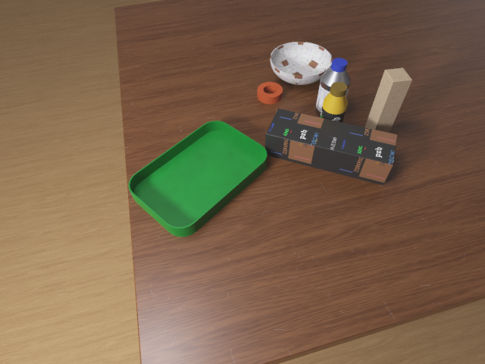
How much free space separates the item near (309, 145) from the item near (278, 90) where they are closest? 9cm.
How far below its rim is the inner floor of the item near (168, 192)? 3cm.
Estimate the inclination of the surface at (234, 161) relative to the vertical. 90°.
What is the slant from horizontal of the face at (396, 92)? 90°.
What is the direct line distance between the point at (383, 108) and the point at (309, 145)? 16cm.
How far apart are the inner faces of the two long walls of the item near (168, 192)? 16cm.
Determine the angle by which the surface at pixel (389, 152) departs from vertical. 90°.
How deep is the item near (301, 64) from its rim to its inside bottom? 5cm.
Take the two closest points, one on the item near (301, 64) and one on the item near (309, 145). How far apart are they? 13cm.
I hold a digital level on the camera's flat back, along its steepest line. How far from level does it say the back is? 38°.
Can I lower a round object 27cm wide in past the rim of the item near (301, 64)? No.
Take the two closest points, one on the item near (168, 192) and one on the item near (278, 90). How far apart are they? 13cm.
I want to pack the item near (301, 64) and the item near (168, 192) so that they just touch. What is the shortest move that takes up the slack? 19cm.
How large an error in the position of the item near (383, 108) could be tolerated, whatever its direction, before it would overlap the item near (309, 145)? 4cm.
